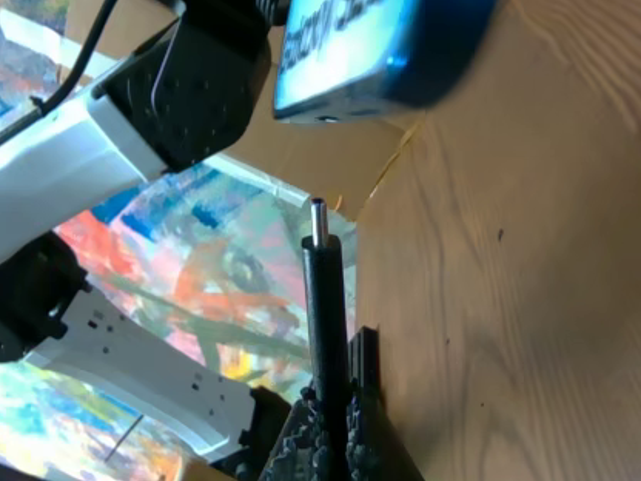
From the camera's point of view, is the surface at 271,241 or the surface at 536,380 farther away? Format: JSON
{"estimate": "surface at 271,241"}
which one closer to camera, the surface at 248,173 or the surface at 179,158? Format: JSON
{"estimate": "surface at 179,158"}
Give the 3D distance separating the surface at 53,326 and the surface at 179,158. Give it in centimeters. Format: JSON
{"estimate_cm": 21.1}
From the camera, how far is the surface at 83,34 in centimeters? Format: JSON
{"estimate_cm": 83.2}
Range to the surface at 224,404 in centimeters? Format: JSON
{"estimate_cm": 46.8}
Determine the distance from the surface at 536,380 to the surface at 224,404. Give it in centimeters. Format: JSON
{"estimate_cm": 27.6}
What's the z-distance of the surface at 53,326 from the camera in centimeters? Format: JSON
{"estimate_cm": 37.6}
